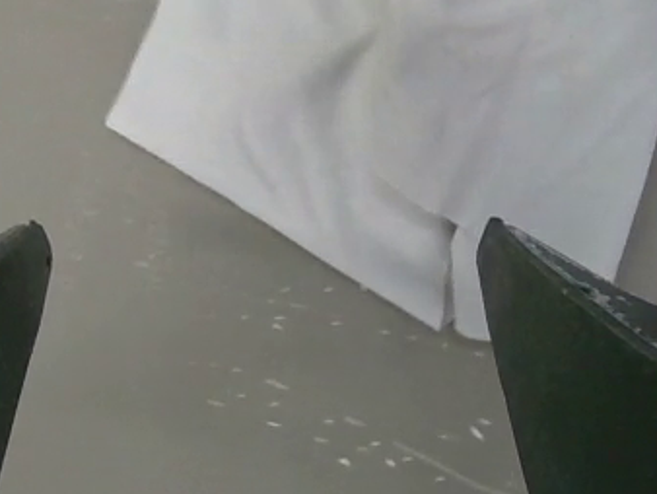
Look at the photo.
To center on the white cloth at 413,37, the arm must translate right.
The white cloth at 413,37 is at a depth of 21.9 cm.
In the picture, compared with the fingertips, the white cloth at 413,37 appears higher.
